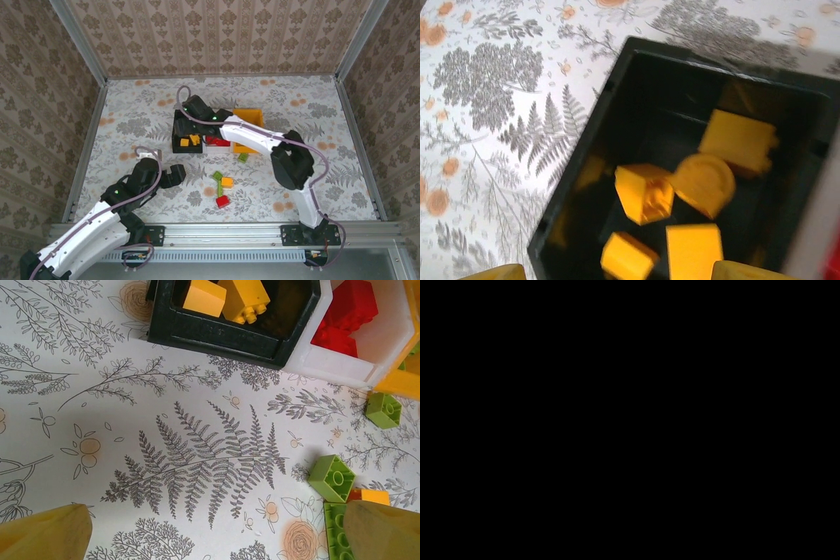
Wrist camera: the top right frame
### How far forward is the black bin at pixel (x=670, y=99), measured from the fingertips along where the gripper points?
13.1cm

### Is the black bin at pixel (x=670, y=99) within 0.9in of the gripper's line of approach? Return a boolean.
false

